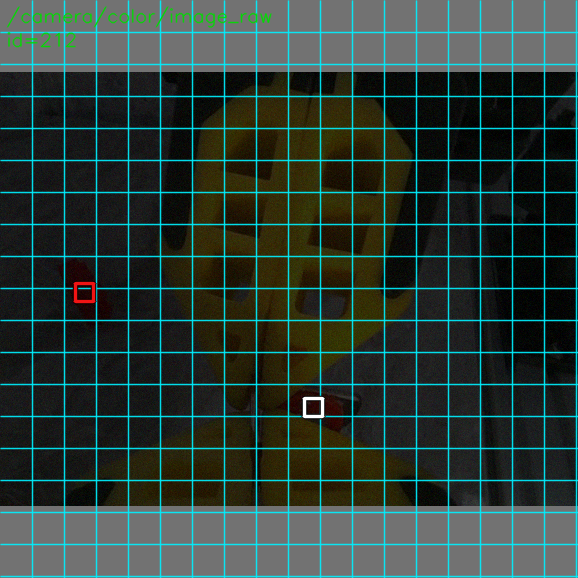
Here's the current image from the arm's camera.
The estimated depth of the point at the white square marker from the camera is 10.6 cm.
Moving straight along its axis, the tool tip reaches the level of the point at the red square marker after 25.9 cm.
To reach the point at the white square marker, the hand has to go right.
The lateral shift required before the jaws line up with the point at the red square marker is 14.6 cm left.
